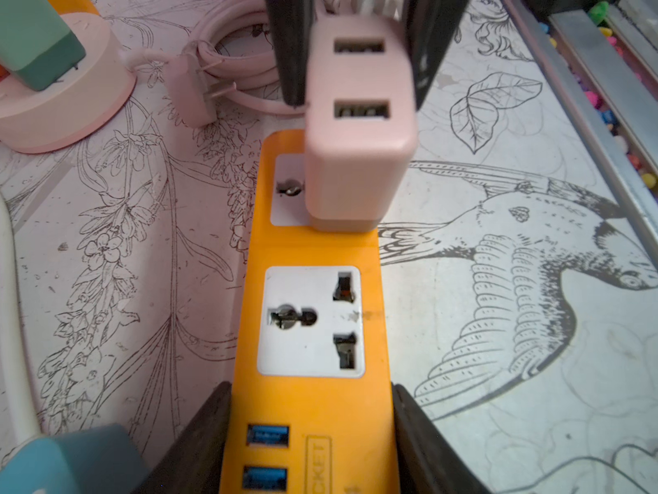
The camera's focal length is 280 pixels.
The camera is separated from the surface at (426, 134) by 16.0 centimetres.
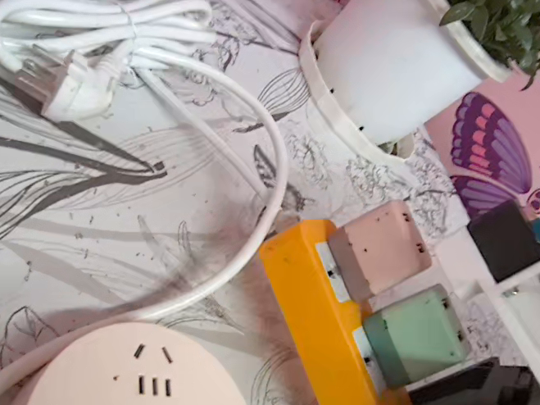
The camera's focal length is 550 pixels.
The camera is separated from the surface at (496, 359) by 26.0 centimetres.
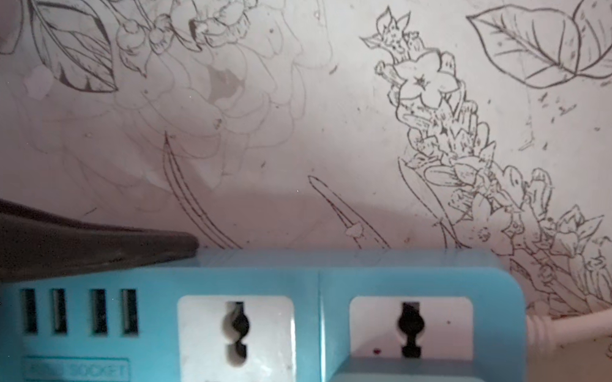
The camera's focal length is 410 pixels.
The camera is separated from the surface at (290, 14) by 15.8 centimetres.
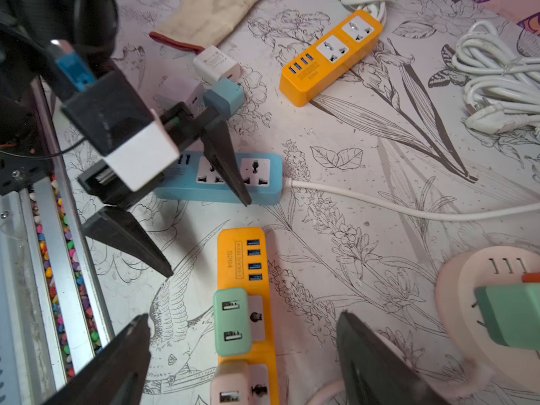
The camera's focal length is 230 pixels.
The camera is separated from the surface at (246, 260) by 22.3 centimetres.
